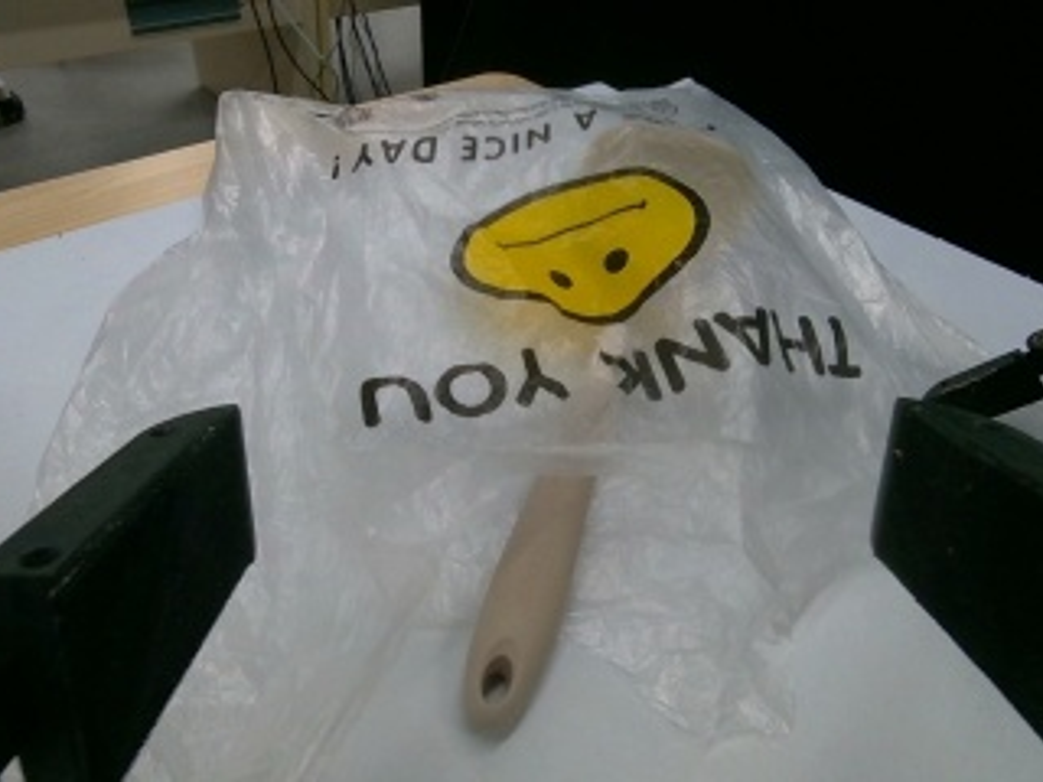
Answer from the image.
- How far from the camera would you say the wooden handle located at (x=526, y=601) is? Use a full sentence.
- The wooden handle located at (x=526, y=601) has a depth from the camera of 212 millimeters.
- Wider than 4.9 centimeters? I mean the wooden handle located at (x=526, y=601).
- No.
